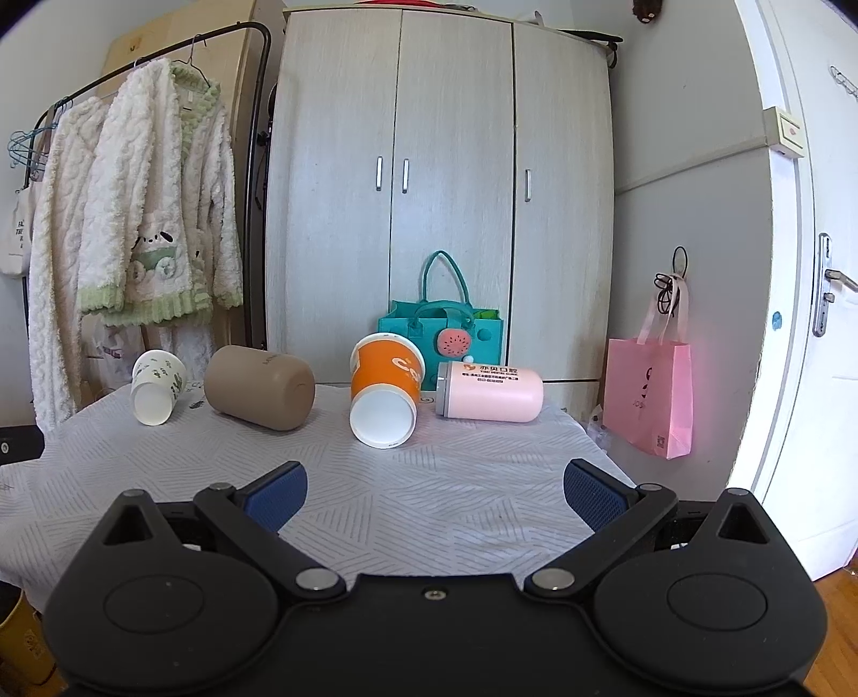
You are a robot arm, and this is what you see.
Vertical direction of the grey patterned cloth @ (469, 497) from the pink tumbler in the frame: down
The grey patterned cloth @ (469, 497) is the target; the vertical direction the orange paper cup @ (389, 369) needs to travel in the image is down.
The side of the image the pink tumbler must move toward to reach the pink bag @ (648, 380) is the right.
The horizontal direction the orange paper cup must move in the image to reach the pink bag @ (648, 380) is right.
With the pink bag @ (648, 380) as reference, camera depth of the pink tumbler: closer.
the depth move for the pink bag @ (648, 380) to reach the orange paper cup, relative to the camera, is closer
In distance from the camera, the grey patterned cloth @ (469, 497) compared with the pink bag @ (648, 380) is closer.
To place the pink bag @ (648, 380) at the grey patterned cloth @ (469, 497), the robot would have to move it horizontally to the left in the image.
